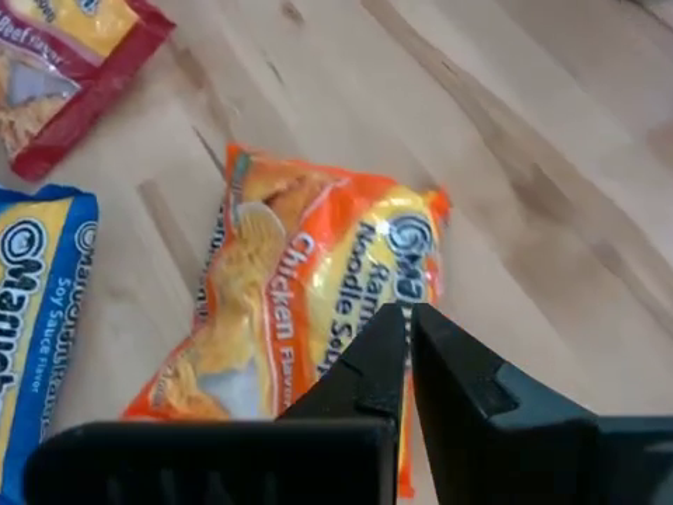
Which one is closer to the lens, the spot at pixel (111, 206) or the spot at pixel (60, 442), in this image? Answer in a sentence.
The spot at pixel (60, 442) is closer.
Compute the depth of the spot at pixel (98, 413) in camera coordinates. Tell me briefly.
Maybe 22.7 centimetres.
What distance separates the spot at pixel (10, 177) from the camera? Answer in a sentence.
I'd say 27.7 centimetres.
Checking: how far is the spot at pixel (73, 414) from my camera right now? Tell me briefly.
About 23.0 centimetres.
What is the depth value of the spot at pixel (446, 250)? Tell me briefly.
21.4 centimetres from the camera.
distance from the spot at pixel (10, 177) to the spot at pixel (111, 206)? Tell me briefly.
Best guess: 7.1 centimetres.
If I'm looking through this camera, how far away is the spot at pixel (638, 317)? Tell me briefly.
Looks like 18.9 centimetres.
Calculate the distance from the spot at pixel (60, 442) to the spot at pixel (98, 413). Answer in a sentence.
That's roughly 22.0 centimetres.
